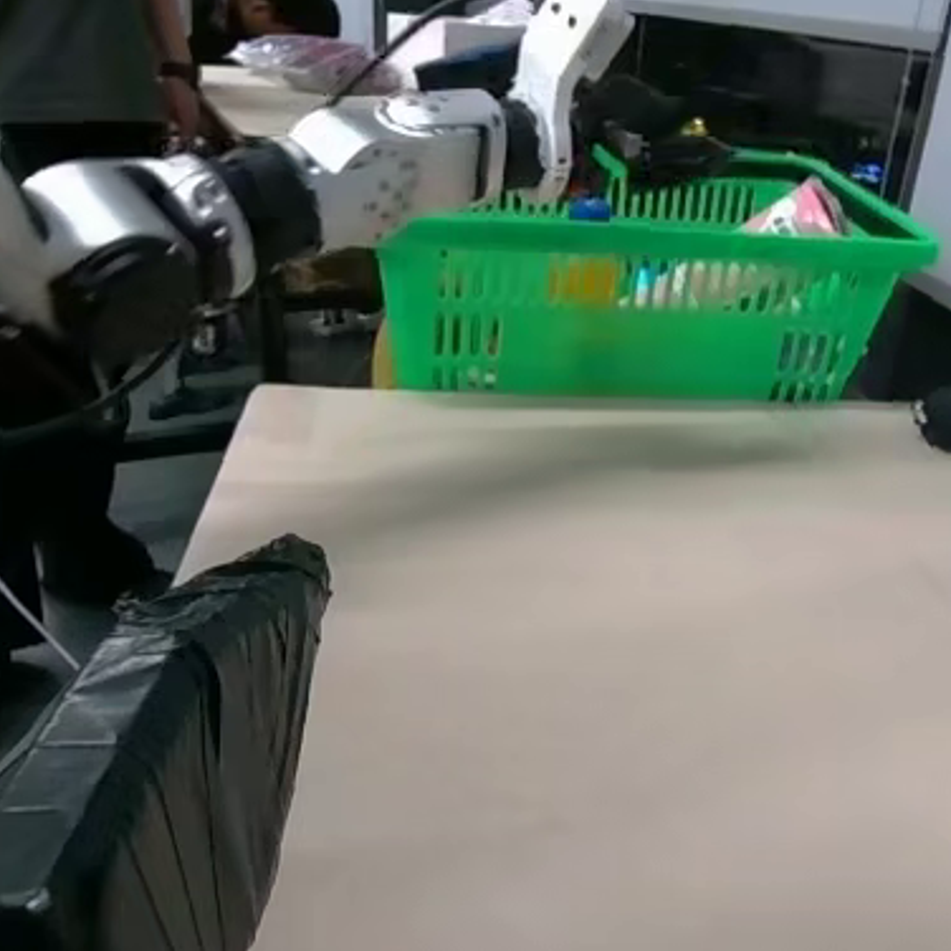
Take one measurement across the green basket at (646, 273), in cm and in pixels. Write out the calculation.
True size ≈ 33.1 cm
Edges: (380, 266), (895, 280)
Size in pixels = √((895 − 380)² + (280 − 266)²) = 515 px
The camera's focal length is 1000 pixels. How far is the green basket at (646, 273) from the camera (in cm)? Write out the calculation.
Depth = focal length × true size / size in pixels = 1000 × 33.1 / 515 = 64.3 cm
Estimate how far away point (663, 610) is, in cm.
44.6
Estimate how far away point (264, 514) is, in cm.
50.0
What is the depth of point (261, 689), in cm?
8.2
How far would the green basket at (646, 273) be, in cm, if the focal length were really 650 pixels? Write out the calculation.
Depth = focal length × true size / size in pixels = 650 × 33.1 / 515 = 41.8 cm
